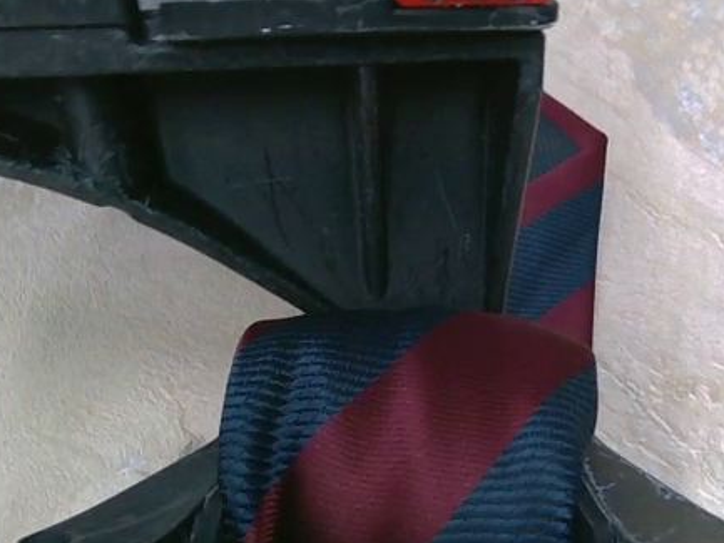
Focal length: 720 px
Query: Please report the distance between the lens and point [199, 293]. In centimetres, please.
Result: 17.5
Query: Need to know the nearer one: point [515, 288] or point [321, 107].
Result: point [321, 107]
Query: Let me know the depth of point [484, 533]. In centimetres, please.
Result: 9.0
Query: What is the distance between the camera and point [15, 55] (centimetres)?
Result: 8.9
Query: camera to point [286, 236] distance pls
In centimetres, please.
Result: 11.9
Query: From the camera, how far is point [577, 455] (centimetres)?
Result: 9.9
Query: In the actual world, point [321, 107] is how far from point [515, 288] (centimetres)?
Result: 7.4
Query: Report the point-to-point distance between point [15, 55] and point [286, 236]. In centimetres, please.
Result: 4.5
